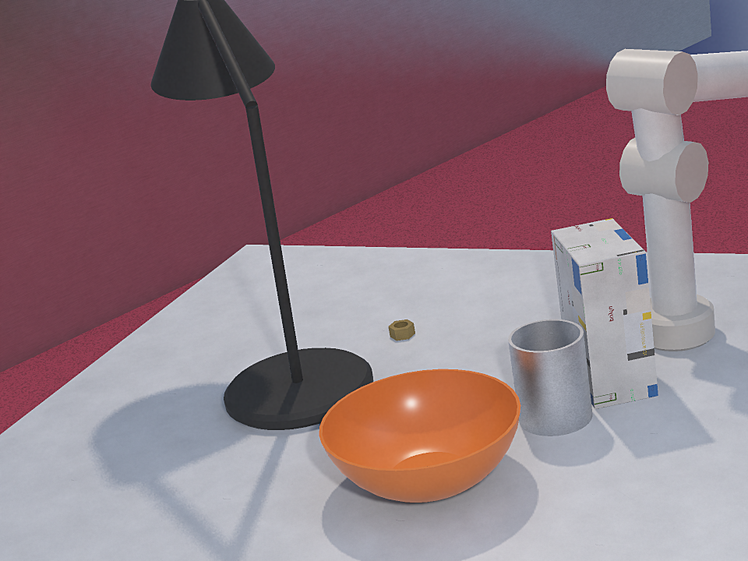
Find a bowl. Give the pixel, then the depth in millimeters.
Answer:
(421,433), 1245 millimeters

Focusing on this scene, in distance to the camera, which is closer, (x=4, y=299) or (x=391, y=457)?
(x=391, y=457)

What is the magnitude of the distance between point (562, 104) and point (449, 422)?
14.181ft

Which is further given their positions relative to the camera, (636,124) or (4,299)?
(4,299)

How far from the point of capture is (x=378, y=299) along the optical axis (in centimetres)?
159.9

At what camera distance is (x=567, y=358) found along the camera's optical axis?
1.199 metres

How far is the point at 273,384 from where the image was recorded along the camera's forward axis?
138.6 cm

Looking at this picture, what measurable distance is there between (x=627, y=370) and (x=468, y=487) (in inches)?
8.69

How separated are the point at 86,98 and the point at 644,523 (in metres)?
3.059

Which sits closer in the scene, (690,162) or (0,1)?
(690,162)

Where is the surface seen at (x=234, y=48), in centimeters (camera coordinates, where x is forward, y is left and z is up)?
(134.3, 14.5, 24.0)

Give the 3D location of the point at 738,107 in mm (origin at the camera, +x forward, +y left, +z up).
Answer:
(5019, -1412, 672)

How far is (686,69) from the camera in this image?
124.6 centimetres

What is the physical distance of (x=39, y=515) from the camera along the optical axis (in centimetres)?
124.6

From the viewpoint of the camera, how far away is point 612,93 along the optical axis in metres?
1.269

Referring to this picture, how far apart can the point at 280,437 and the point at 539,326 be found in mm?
285

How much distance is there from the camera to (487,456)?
110.7 cm

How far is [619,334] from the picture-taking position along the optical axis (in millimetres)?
1235

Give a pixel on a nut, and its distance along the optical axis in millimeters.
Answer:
(401, 329), 1474 millimeters
